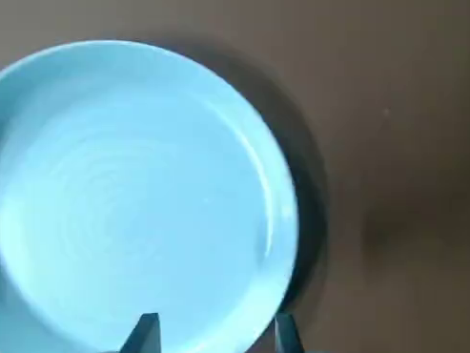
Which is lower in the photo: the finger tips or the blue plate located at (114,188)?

the finger tips

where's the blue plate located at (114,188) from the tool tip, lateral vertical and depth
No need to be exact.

left: 59 millimetres, up: 55 millimetres, forward: 51 millimetres

